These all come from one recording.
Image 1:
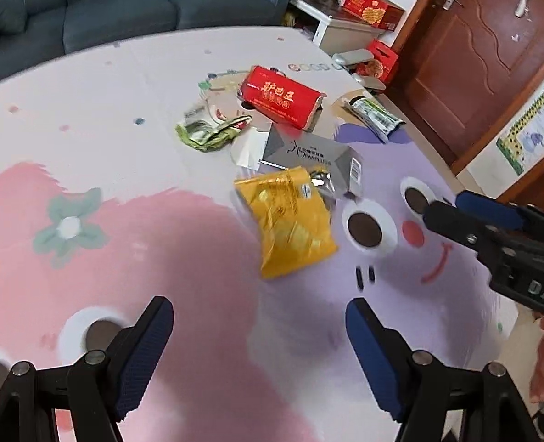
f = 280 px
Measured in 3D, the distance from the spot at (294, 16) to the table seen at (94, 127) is 202.7 centimetres.
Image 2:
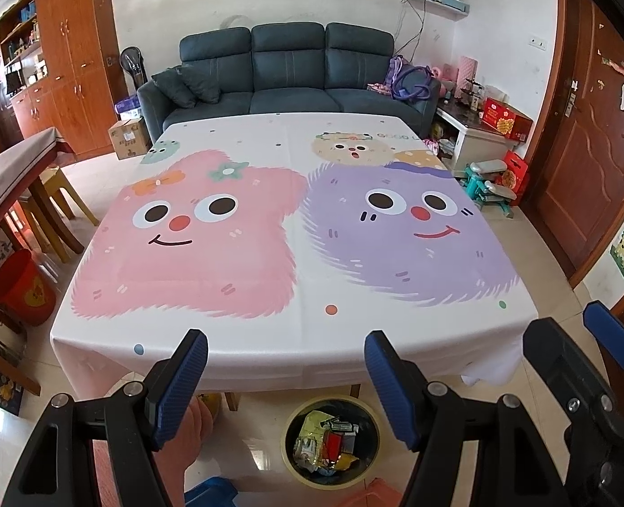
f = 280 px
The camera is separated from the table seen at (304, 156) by 52.4 centimetres.
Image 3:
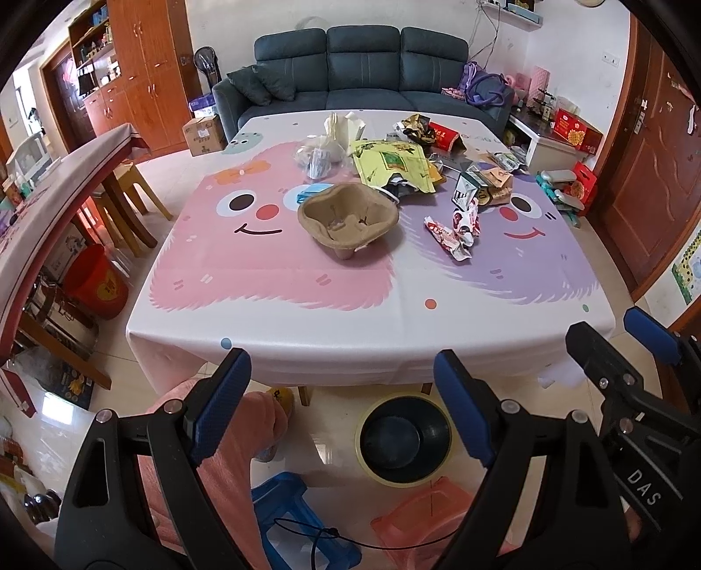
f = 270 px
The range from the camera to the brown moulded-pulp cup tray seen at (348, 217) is 35.4 centimetres.
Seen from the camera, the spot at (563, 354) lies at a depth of 28.1 centimetres.
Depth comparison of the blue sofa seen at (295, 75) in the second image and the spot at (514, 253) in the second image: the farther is the blue sofa seen at (295, 75) in the second image.
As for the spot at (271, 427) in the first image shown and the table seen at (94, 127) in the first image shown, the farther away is the table seen at (94, 127) in the first image shown.
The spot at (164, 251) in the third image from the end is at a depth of 20.5 centimetres.
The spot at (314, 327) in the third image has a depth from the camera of 26.4 centimetres.
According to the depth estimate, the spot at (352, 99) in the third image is 165.5 centimetres from the camera.
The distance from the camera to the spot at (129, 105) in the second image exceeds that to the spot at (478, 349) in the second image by 138.7 centimetres.
